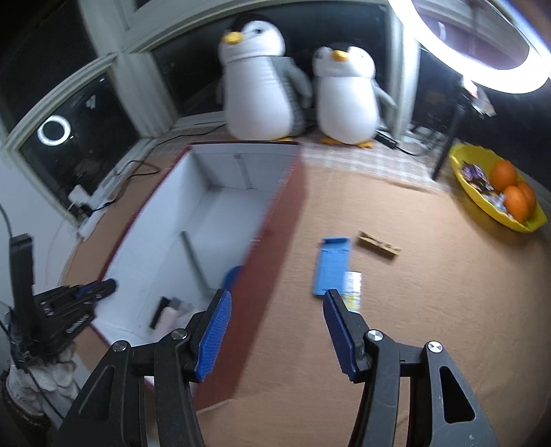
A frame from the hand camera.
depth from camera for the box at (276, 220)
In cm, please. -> The depth is 21.0 centimetres.
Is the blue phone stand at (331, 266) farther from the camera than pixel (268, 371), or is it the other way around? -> The blue phone stand at (331, 266), I'd say.
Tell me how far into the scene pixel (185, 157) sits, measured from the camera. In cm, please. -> About 29.8 centimetres.
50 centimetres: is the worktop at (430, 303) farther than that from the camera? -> No.
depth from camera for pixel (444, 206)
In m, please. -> Roughly 0.275 metres from the viewpoint.
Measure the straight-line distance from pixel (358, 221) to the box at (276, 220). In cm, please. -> Roughly 14.3 centimetres.
